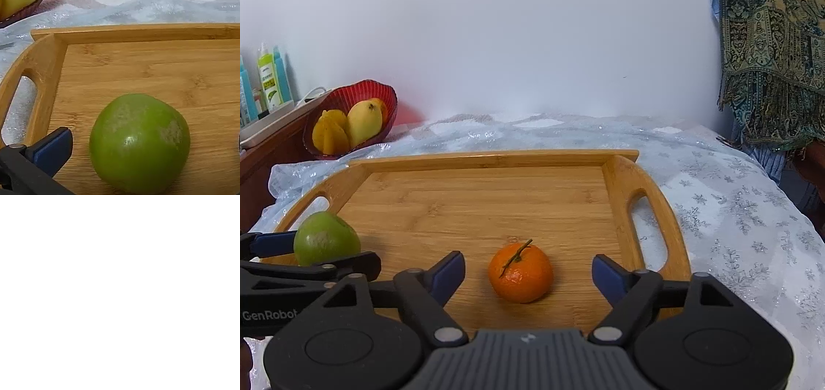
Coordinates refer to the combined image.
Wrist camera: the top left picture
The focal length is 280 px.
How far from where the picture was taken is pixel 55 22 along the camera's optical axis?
350mm

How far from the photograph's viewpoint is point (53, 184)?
77 millimetres

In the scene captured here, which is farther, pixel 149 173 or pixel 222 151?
pixel 222 151

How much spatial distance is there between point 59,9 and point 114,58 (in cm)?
20.8

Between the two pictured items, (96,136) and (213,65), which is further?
(213,65)

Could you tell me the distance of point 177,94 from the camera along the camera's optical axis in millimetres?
235

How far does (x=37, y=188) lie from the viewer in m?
0.074

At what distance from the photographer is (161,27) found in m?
0.297

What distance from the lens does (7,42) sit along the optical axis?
1.029 ft

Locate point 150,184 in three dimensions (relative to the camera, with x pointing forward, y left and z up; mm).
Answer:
(140, -15, -47)

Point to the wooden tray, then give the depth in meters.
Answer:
(189, 66), 0.264 meters

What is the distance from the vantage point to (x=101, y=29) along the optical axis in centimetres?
29.7

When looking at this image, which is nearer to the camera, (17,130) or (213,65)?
(17,130)

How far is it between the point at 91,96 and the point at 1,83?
0.258 ft

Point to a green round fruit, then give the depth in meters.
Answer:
(140, 143), 0.132 meters

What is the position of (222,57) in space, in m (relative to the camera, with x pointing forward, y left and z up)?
(0.274, -0.108, 0.041)

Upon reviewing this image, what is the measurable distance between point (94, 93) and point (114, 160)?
0.112 meters

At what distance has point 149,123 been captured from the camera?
136 millimetres

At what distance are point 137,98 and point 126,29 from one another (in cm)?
16.7
